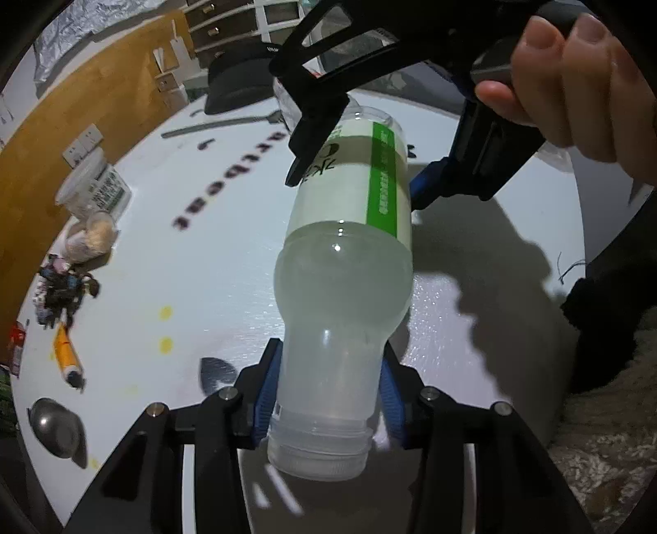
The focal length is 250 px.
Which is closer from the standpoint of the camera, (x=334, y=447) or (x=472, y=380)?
(x=334, y=447)

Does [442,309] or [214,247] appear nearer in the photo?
[442,309]

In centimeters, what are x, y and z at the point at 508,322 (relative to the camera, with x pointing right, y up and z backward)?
(12.1, -2.7, -13.5)

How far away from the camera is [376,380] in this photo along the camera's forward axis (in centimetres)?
9.6

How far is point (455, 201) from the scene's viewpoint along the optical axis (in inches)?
7.20

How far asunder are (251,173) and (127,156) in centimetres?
34.8

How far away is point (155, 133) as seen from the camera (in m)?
0.342

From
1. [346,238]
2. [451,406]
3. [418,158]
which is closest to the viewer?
[451,406]

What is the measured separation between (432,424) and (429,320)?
88 millimetres

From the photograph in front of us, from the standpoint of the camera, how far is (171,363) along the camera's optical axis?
0.147 meters

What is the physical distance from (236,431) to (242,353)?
85mm

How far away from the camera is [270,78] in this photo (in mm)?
304

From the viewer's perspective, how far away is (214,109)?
12.37 inches

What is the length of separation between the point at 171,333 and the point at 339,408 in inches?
5.41

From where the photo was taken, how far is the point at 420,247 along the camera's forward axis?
0.167m

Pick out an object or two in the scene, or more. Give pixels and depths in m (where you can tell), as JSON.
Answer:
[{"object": "green-striped label", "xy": [350, 185], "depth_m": 0.109}, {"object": "metal bowl", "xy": [58, 427]}, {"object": "long metal utensil", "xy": [222, 125], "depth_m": 0.289}, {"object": "white table", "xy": [164, 267], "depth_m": 0.185}, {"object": "green label", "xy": [382, 181], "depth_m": 0.112}, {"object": "orange tube", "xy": [68, 357]}]

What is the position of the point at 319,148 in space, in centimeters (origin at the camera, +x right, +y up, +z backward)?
(-0.4, 6.5, -11.0)

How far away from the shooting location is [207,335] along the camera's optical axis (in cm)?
15.4
